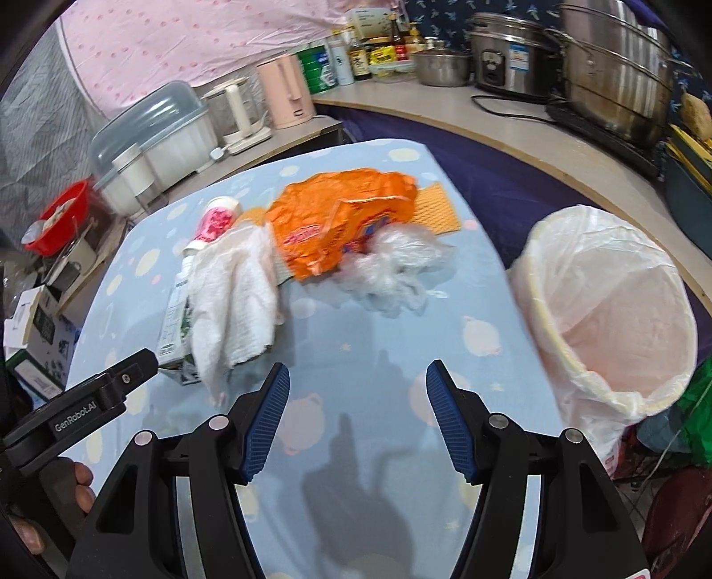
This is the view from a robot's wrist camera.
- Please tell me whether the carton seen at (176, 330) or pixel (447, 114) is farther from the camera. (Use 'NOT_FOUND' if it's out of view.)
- pixel (447, 114)
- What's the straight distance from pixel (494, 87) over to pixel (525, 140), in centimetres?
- 35.1 centimeters
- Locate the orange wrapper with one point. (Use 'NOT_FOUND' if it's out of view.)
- (338, 223)
